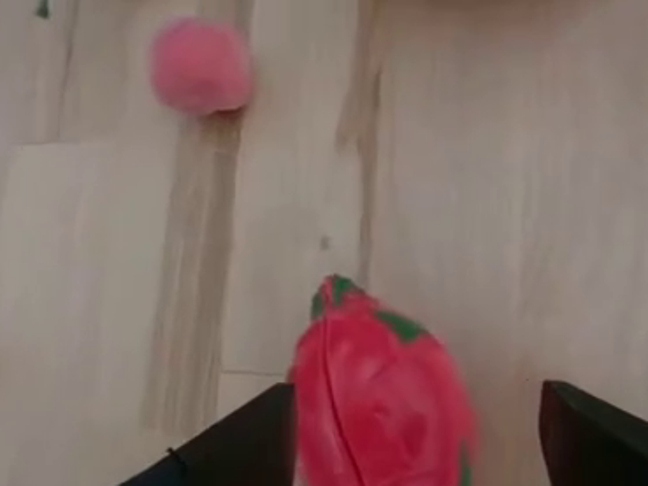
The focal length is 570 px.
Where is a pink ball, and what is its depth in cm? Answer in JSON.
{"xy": [202, 57], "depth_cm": 17.7}
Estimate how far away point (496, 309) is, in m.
0.169
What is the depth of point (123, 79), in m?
0.206
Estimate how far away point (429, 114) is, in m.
0.181
